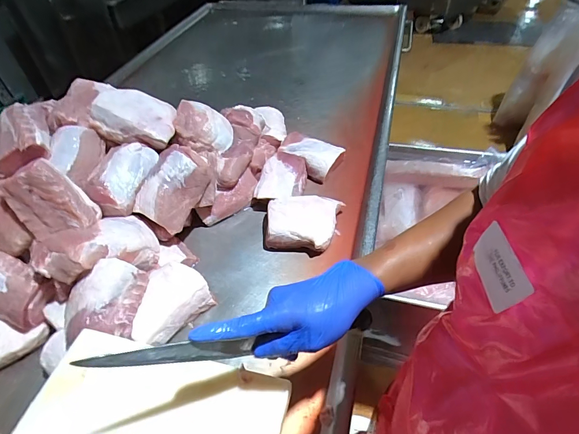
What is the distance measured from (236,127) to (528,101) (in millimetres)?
1973

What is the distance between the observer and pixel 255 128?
35.38 inches

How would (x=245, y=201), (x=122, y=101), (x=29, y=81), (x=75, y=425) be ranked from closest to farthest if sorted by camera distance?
1. (x=75, y=425)
2. (x=122, y=101)
3. (x=245, y=201)
4. (x=29, y=81)

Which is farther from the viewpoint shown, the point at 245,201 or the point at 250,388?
the point at 245,201

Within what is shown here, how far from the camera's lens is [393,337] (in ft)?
4.220

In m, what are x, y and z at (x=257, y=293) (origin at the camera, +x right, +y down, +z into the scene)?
(-0.066, 0.158, 0.707)

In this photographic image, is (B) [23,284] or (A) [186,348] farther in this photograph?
(B) [23,284]

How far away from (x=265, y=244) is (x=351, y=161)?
0.363m

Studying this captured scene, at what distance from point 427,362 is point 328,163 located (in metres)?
0.664

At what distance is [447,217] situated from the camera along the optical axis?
0.410 metres

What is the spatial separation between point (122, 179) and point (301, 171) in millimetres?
419

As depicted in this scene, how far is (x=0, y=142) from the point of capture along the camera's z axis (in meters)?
0.664

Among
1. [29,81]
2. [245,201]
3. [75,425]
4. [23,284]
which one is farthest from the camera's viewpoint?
[29,81]

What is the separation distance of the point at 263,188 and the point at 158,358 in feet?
1.839

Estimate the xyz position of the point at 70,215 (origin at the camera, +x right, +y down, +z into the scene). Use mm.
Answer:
(-397, -3, 621)

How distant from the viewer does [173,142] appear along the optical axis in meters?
0.794

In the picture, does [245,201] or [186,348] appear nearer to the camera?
[186,348]

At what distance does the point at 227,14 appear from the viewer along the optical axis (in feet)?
5.267

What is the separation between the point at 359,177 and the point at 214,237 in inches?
16.62

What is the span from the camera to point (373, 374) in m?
1.112

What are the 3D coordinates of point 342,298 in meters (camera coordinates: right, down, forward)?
(0.054, 0.083, 0.349)

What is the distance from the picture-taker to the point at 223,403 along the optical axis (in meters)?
0.407

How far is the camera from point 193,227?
829 mm
